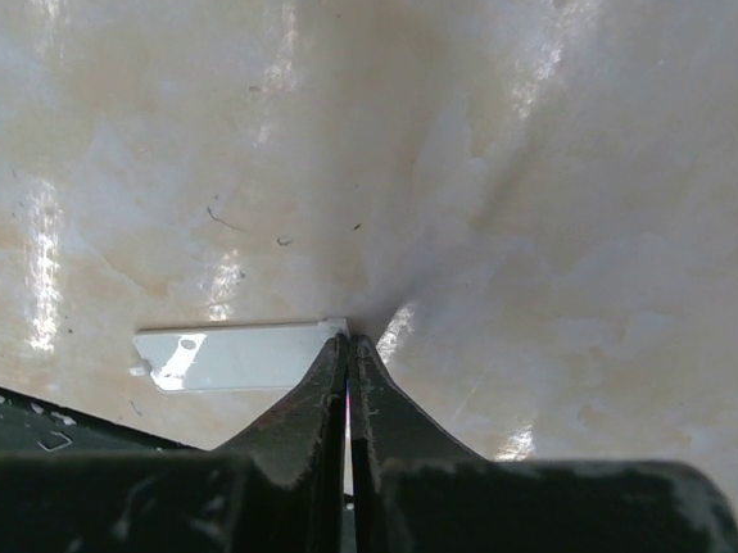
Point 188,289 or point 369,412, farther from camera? point 188,289
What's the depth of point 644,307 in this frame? about 5.3 in
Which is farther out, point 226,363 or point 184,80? point 226,363
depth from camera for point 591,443 about 6.6 in
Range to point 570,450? about 6.7 in
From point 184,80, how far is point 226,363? about 3.2 in
